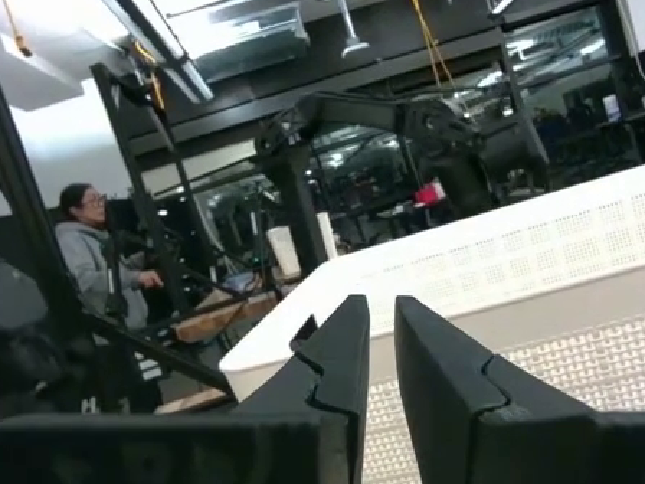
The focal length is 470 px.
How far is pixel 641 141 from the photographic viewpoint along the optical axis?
12.138 ft

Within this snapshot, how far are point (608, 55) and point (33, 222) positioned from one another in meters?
4.917

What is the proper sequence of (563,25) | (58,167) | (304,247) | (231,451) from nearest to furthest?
(231,451), (304,247), (58,167), (563,25)

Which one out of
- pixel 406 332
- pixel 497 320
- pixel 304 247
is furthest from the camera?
pixel 304 247

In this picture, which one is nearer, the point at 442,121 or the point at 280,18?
the point at 442,121

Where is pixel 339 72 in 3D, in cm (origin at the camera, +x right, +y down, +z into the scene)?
(15.6, -155.7, 430.9)

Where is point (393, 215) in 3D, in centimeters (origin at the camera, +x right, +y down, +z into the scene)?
(65.5, -24.3, 426.9)

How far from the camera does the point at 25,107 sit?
333.4 centimetres

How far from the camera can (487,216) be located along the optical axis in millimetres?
473

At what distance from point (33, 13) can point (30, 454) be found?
3653 millimetres

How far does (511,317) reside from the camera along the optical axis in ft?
0.660

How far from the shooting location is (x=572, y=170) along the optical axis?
4.001m

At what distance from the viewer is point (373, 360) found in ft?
0.712

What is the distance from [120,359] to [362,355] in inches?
31.31

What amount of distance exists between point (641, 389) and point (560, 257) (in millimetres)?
280

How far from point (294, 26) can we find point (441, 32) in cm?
143.8

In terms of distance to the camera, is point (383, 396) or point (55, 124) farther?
point (55, 124)

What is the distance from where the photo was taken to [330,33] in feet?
14.110

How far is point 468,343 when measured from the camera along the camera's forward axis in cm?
7.9

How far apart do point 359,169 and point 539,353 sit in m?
4.198

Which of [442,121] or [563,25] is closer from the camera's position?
[442,121]

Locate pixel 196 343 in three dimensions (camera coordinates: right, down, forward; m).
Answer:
(-0.453, 0.367, 1.717)

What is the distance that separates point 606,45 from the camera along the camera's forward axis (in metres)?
4.160
